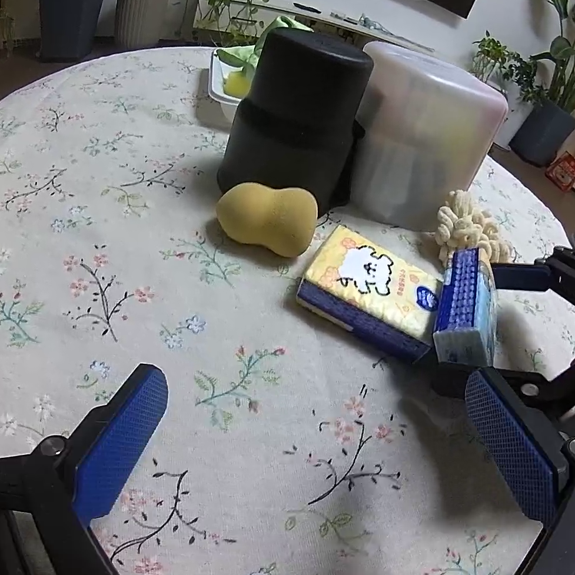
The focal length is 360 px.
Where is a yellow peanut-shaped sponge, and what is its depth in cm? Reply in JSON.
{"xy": [279, 220], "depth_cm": 19.5}
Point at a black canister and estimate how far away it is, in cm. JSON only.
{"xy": [292, 127], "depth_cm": 20.0}
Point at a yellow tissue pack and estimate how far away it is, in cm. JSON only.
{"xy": [354, 284], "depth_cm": 18.1}
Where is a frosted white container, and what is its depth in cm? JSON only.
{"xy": [429, 119], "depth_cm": 21.8}
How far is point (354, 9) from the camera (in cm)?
181.0
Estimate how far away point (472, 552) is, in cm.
11.5
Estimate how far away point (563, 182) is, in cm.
230.6
